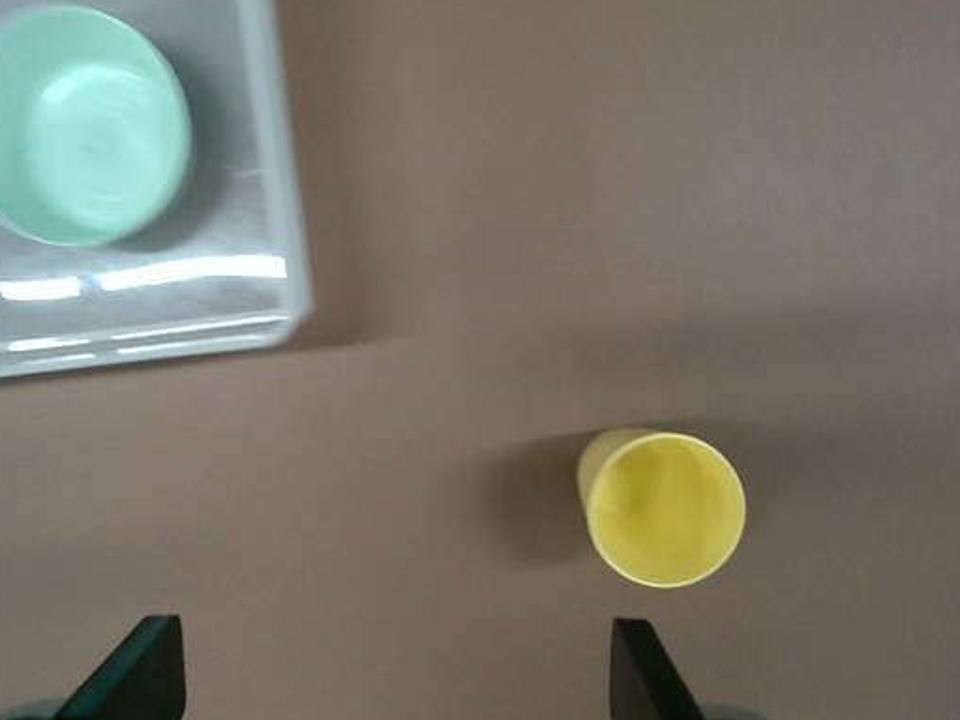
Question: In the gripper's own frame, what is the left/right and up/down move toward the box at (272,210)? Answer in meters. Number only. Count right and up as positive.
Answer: -0.09, 0.14

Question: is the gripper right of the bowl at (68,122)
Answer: Yep

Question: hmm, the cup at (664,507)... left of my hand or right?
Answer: right

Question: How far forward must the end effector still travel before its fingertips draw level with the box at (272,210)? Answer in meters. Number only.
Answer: 0.26

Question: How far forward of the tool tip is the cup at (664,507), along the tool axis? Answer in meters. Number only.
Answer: 0.23

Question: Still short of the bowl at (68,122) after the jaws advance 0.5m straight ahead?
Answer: Nope

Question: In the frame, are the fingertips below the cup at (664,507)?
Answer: Yep

